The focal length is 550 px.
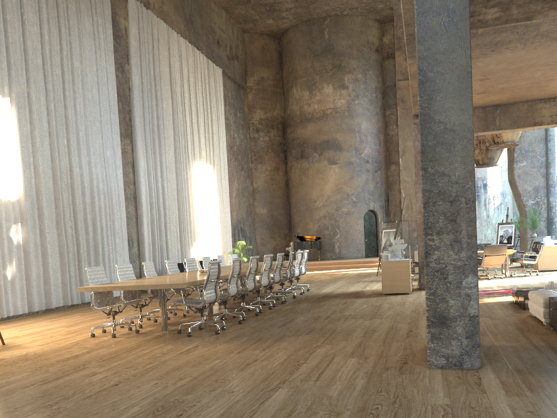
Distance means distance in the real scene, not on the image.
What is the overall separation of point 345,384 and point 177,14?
18616mm

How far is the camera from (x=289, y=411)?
3.78 m

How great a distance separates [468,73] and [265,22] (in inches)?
932

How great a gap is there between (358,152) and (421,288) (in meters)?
15.0

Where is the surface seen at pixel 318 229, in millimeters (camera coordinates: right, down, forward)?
(1900, 998, 26711)

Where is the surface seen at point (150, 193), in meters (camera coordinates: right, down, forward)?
(-3.90, -0.45, 16.96)

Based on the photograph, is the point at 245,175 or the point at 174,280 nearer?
the point at 174,280

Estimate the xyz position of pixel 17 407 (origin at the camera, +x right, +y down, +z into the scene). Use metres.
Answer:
(-2.10, 1.59, 4.24)

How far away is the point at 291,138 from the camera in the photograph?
92.3 feet

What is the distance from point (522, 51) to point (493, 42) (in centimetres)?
78

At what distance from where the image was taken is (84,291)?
7.50 meters

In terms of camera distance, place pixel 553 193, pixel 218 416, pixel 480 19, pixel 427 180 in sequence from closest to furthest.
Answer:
pixel 218 416
pixel 427 180
pixel 480 19
pixel 553 193

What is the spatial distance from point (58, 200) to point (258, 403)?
9965mm

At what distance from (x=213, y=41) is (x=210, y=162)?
17.6ft

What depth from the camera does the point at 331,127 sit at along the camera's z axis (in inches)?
1051

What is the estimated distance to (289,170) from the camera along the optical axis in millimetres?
28542

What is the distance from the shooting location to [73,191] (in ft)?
43.4

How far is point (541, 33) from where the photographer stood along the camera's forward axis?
8018 millimetres

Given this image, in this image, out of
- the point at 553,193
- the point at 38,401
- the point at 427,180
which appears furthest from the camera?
the point at 553,193

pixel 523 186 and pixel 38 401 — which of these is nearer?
pixel 38 401

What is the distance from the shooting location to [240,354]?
595 centimetres

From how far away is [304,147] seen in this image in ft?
89.6

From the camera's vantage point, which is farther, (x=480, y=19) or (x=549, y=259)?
(x=549, y=259)
